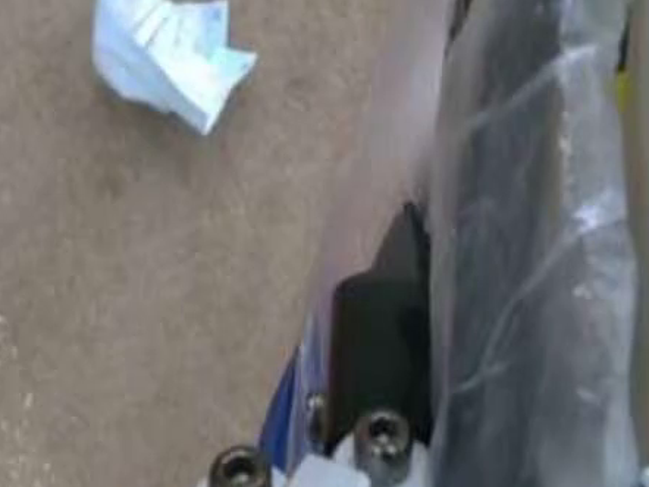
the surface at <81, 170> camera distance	50 centimetres.
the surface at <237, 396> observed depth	47 centimetres.
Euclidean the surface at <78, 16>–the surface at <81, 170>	10 centimetres.
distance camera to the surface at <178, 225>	50 centimetres.
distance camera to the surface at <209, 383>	47 centimetres.
